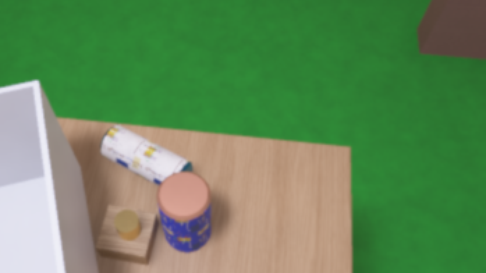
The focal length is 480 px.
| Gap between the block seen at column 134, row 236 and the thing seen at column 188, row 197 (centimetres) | 1 centimetre |
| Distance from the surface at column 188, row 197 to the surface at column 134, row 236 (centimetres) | 11 centimetres |
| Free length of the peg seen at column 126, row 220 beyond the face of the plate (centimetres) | 3 centimetres |
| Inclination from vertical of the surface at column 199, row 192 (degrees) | 88 degrees |
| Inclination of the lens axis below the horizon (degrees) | 57 degrees |
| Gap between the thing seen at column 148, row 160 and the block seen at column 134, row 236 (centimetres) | 4 centimetres |
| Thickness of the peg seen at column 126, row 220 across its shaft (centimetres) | 3 centimetres |
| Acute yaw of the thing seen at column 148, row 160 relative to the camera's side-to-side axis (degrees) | 28 degrees |
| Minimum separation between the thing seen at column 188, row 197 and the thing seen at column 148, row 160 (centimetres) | 2 centimetres |
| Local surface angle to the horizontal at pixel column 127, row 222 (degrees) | 1 degree |
